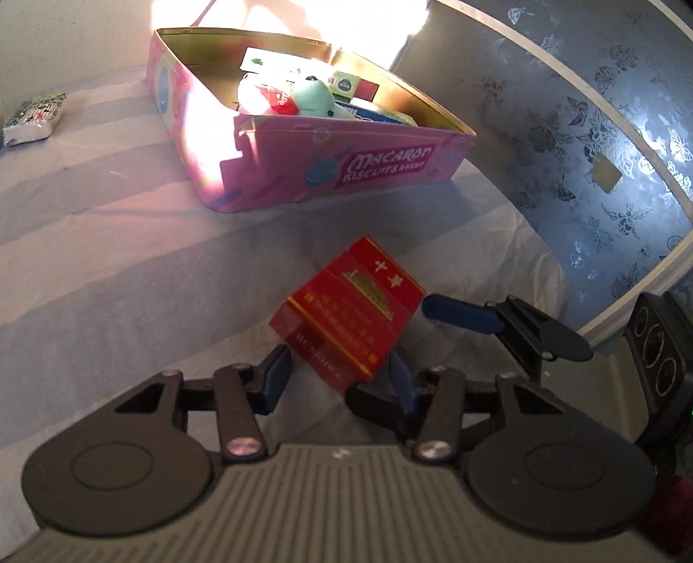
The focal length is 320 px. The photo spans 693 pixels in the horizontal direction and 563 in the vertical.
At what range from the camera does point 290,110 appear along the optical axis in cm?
21.6

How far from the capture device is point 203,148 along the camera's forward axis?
0.601ft

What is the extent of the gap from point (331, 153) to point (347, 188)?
0.051 meters

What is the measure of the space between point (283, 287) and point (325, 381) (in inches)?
2.35

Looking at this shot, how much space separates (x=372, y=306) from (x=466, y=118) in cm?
56.0

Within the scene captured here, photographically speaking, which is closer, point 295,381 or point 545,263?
point 295,381

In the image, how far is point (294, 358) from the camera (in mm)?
162

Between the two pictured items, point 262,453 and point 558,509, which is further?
point 262,453

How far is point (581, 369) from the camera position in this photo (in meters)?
0.147

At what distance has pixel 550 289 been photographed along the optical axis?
0.347 metres

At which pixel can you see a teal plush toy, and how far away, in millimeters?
[316, 98], 218 millimeters

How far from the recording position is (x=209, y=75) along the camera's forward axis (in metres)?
0.344

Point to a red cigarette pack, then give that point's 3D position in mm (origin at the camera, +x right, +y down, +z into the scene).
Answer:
[349,310], at (5, 15, 160)

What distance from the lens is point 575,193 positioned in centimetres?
46.1

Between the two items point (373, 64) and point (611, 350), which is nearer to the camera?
point (373, 64)

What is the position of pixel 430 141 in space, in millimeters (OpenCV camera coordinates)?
(84, -127, 272)

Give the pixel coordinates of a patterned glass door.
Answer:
(607, 130)

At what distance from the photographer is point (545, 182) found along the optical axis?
497 mm

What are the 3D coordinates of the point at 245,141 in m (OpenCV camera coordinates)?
(-0.053, -0.078, 0.166)

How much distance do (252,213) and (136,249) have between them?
0.274ft
